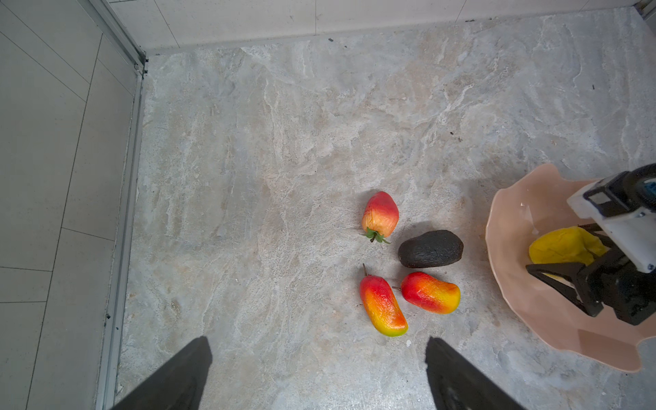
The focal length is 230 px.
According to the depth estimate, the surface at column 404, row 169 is 40 cm from the camera.
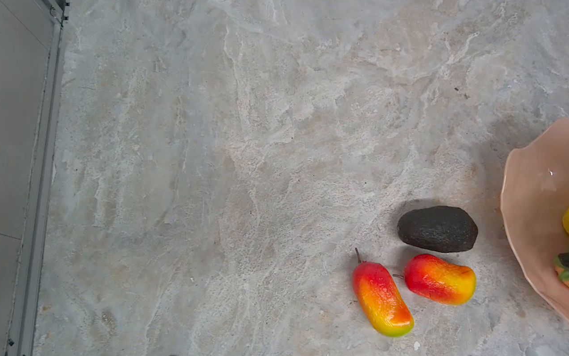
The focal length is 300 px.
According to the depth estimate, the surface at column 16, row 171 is 43 cm from the camera.
